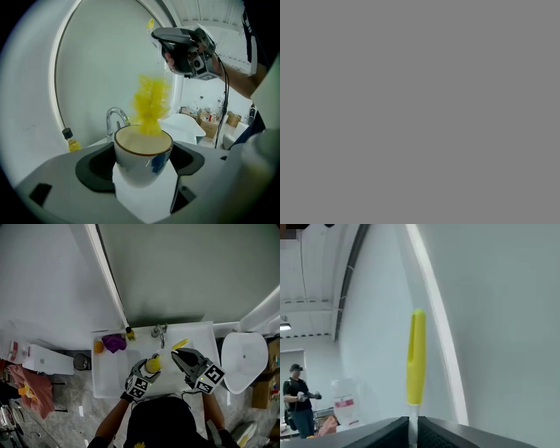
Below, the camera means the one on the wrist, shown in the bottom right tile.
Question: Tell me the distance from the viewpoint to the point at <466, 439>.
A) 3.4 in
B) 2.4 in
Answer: B

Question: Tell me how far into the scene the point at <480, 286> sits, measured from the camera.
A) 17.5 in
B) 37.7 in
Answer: A

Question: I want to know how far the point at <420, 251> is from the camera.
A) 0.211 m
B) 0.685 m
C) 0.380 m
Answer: B

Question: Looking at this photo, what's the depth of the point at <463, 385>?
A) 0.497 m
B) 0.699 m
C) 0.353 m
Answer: A

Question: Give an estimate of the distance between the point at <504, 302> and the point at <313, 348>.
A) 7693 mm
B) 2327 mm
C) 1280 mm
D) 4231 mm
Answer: D

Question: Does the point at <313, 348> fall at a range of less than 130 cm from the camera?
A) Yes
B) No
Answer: B

